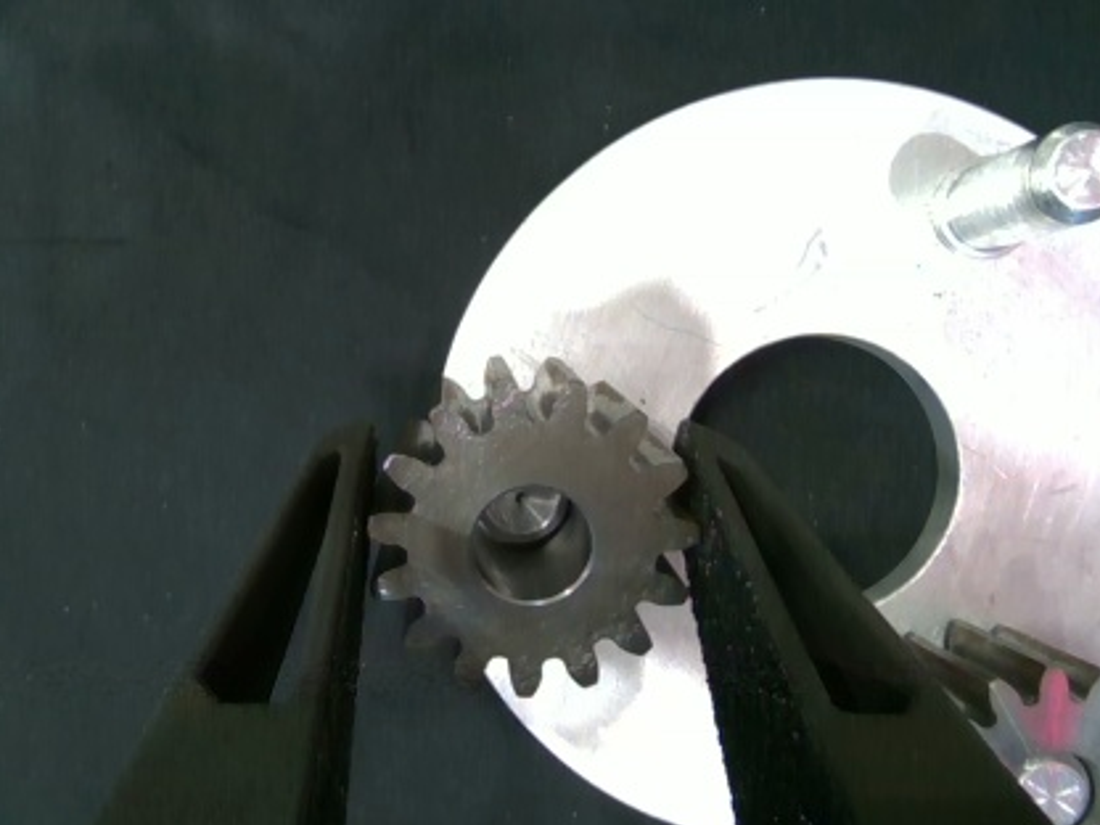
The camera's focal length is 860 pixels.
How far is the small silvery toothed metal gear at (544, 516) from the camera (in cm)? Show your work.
True span ≈ 3.8 cm
Opposite edges: (455, 638), (628, 403)
Apparent span = √((628 − 455)² + (638 − 403)²) = 292 px
Distance from the camera = focal length × true span ÷ apparent span = 860 × 3.8 ÷ 292 = 11.2 cm
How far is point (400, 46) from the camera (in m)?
0.153
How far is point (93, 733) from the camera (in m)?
0.165
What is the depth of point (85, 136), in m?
0.155
